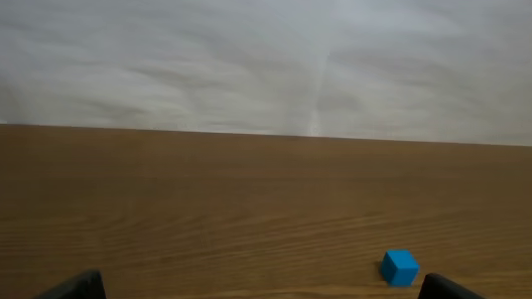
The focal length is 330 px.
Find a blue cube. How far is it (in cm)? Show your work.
Position in the image: (400, 268)
Edges: (381, 268), (418, 268)
Apparent size = 418 - 381 = 37 px
Actual size: about 3.7 cm
Depth = focal length * actual size / apparent size = 330 * 3.7 / 37 = 33.0 cm
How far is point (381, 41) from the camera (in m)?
0.606
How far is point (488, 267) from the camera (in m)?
0.393
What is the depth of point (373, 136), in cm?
71.5
